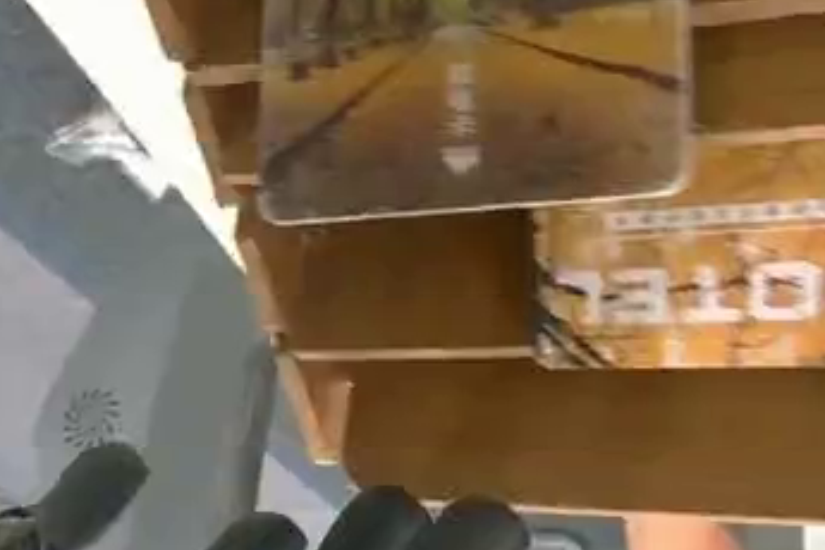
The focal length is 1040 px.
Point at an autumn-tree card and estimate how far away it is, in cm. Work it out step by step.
Pixel: (477, 84)
Endpoints: (263, 36), (686, 6)
Size in pixels = √((686 − 263)² + (36 − 6)²) = 424 px
Actual size ≈ 5.6 cm
Depth = focal length × actual size ÷ size in pixels = 1040 × 5.6 ÷ 424 = 13.7 cm
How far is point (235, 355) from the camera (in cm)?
128.7
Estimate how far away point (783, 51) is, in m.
0.131
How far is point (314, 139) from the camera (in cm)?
14.5
